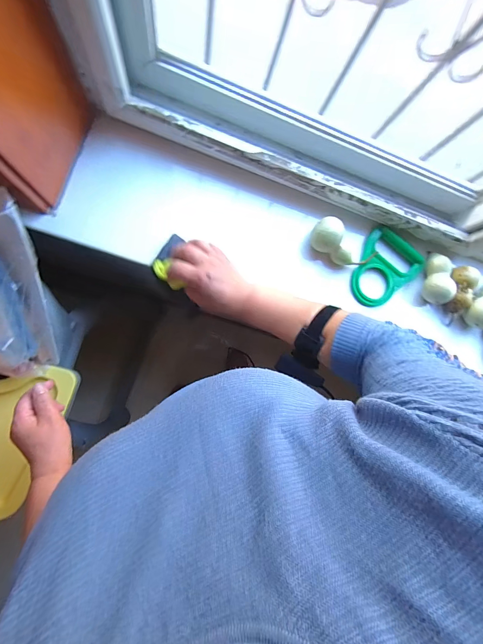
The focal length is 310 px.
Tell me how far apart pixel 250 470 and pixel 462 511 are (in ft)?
0.370

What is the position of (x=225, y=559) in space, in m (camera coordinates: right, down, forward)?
(-0.008, 0.125, 0.165)

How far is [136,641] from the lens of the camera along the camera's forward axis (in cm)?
14.8

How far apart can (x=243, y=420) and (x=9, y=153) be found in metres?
0.425

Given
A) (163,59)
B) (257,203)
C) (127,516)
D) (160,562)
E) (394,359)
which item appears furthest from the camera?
(257,203)

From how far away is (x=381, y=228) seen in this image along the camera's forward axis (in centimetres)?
58.3

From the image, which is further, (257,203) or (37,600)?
(257,203)

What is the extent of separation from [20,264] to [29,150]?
0.577 ft

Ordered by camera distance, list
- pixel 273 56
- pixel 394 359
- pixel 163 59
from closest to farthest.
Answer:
pixel 394 359
pixel 163 59
pixel 273 56

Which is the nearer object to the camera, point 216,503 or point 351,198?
point 216,503

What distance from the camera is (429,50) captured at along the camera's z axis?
50.2 cm

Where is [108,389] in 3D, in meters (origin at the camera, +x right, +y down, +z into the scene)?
(-0.538, 0.274, 1.263)

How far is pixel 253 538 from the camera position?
0.167 m

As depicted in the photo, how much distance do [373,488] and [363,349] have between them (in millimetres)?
226

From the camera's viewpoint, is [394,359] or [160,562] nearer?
[160,562]

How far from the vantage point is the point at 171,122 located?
50.1 cm

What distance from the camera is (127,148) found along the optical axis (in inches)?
22.91

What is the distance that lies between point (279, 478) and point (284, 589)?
0.053 metres

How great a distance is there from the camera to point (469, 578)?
122 millimetres

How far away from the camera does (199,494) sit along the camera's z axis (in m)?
0.202

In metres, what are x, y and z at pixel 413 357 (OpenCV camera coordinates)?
(0.167, 0.034, 0.302)

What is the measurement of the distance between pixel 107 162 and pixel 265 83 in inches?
14.42

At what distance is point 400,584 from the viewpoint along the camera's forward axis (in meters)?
0.129
